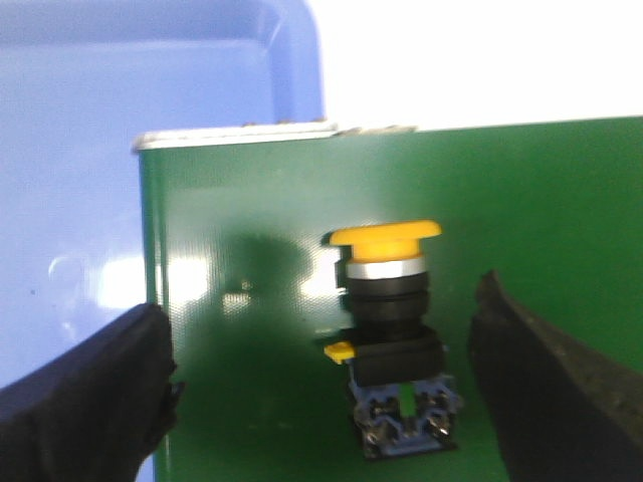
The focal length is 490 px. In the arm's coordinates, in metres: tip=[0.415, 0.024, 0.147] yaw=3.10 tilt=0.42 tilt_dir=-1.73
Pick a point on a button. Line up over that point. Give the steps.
Button: pixel (387, 301)
Spot straight below the gripper: (306, 325)
Error right in the picture ≈ 0.025 m
Error up in the picture ≈ 0.011 m
Picture right, in the arm's axes = (cos(yaw), sin(yaw)) = (cos(3.10), sin(3.10)) = (-0.999, 0.042)
Picture up, in the arm's axes = (-sin(yaw), cos(yaw)) = (-0.042, -0.999)
Move = error right × picture right + error up × picture up = 0.025 × (-0.999, 0.042) + 0.011 × (-0.042, -0.999) = (-0.025, -0.010) m
Target = tip + move = (0.415, 0.024) + (-0.025, -0.010) = (0.390, 0.014) m
Distance to move = √((-0.025)² + (-0.010)²) = 0.027 m
Lined up before the move (within 0.02 m)? 0.027 ≥ 0.02, so no
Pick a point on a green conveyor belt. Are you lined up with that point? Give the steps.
Green conveyor belt: pixel (250, 402)
Spot straight below the gripper: (306, 325)
Error right in the picture ≈ -0.019 m
Error up in the picture ≈ -0.026 m
Picture right, in the arm's axes = (cos(yaw), sin(yaw)) = (cos(3.10), sin(3.10)) = (-0.999, 0.042)
Picture up, in the arm's axes = (-sin(yaw), cos(yaw)) = (-0.042, -0.999)
Move = error right × picture right + error up × picture up = -0.019 × (-0.999, 0.042) + (-0.026) × (-0.042, -0.999) = (0.020, 0.025) m
Target = tip + move = (0.415, 0.024) + (0.020, 0.025) = (0.435, 0.049) m
Distance to move = √(0.020² + 0.025²) = 0.032 m
Lined up (within 0.02 m)? 0.032 ≥ 0.02, so no
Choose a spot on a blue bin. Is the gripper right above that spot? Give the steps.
Blue bin: pixel (71, 150)
Spot straight below the gripper: (306, 325)
Error right in the picture ≈ -0.112 m
Error up in the picture ≈ 0.070 m
Picture right, in the arm's axes = (cos(yaw), sin(yaw)) = (cos(3.10), sin(3.10)) = (-0.999, 0.042)
Picture up, in the arm's axes = (-sin(yaw), cos(yaw)) = (-0.042, -0.999)
Move = error right × picture right + error up × picture up = -0.112 × (-0.999, 0.042) + 0.070 × (-0.042, -0.999) = (0.109, -0.075) m
Target = tip + move = (0.415, 0.024) + (0.109, -0.075) = (0.524, -0.051) m
Distance to move = √(0.109² + (-0.075)²) = 0.132 m
Lined up (within 0.02 m)? 0.132 ≥ 0.02, so no
